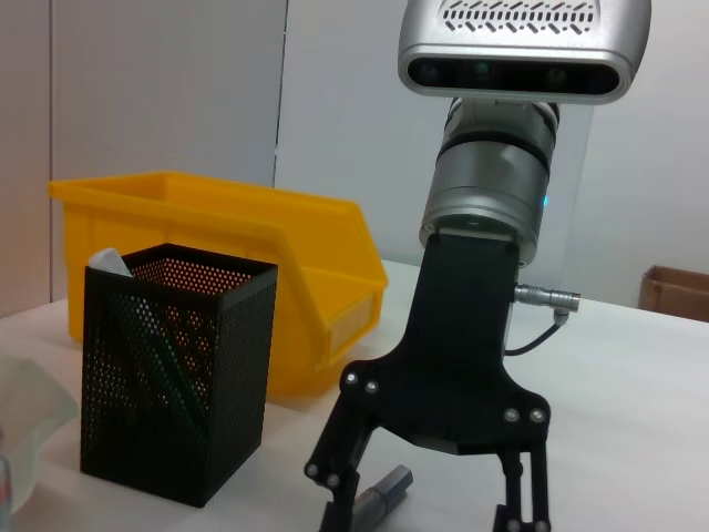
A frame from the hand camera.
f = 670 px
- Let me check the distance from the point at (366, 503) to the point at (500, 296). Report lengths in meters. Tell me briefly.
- The point at (366, 503) and the point at (500, 296) are 0.129 m apart.
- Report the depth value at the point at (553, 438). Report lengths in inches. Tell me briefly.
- Measured from the camera, the point at (553, 438) is 17.5 in away.
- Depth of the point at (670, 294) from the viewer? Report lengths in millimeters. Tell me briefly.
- The camera sees the point at (670, 294) at a depth of 2451 mm.
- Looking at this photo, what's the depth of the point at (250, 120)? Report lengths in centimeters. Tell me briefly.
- From where the picture was taken, the point at (250, 120) is about 85.3 cm away.
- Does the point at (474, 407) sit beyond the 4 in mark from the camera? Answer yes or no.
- Yes.
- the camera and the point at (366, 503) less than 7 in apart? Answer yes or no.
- No.
